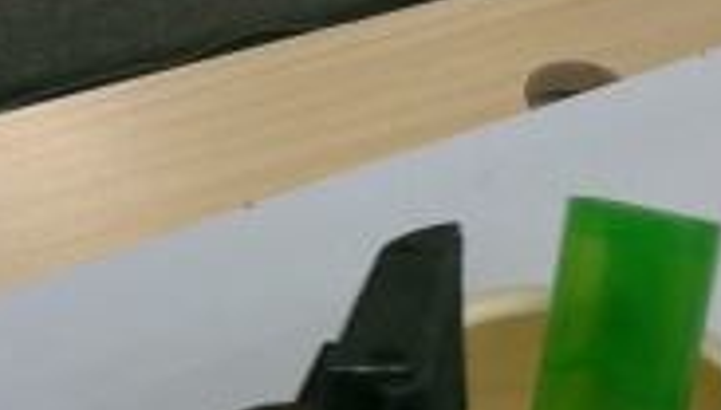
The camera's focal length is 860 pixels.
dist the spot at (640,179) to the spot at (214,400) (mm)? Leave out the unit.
162
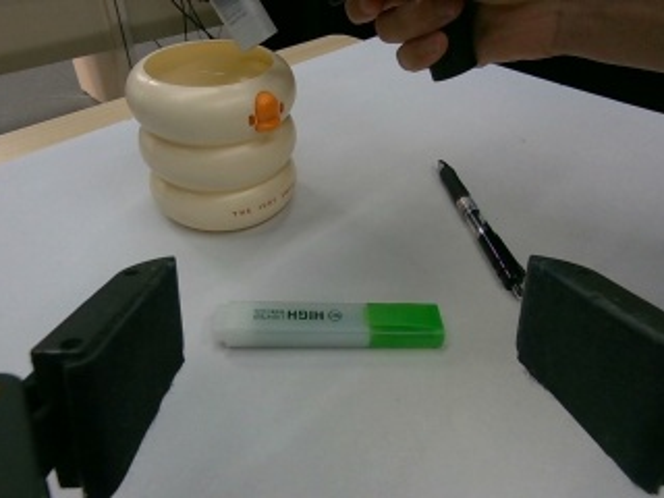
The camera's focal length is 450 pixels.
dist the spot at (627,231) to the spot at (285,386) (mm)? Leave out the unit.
270
